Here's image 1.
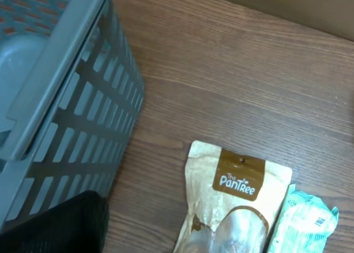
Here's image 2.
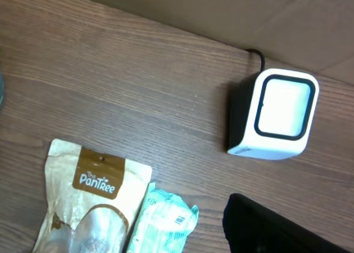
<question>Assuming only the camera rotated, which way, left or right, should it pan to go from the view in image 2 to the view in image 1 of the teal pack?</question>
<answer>left</answer>
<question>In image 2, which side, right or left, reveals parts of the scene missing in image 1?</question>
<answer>right</answer>
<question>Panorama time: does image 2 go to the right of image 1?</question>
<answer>yes</answer>
